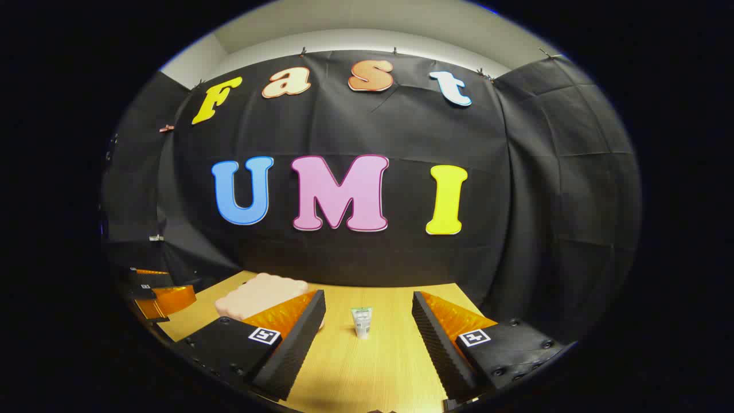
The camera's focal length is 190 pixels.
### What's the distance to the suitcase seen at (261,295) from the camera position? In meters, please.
I'd estimate 0.414 m.

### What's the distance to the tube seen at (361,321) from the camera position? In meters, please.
I'd estimate 0.394 m.

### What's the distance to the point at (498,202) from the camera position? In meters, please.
I'd estimate 0.680 m.

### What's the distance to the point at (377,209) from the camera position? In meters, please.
I'd estimate 0.661 m.

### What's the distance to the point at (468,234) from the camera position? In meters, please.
I'd estimate 0.696 m.

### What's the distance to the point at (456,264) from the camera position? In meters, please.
I'd estimate 0.718 m.

